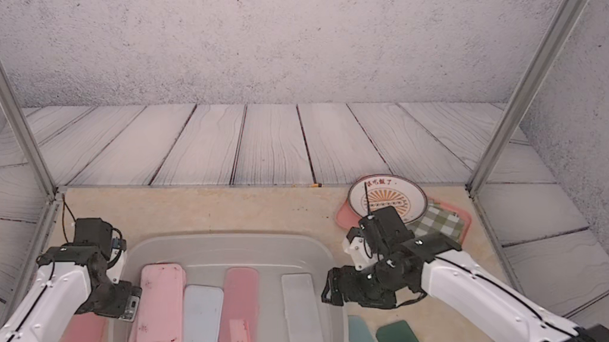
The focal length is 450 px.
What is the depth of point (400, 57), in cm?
99.0
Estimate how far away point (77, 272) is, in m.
0.60
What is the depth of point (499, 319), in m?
0.51
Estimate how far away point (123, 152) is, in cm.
118.2
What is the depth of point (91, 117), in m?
1.10
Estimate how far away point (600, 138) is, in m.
0.84
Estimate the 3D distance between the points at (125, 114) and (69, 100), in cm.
13.1
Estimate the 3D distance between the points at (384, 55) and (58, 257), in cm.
79.4
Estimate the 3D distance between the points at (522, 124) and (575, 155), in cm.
19.1
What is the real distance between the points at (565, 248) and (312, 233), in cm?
53.2
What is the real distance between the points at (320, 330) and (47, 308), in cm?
58.2
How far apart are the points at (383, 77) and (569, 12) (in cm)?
35.9
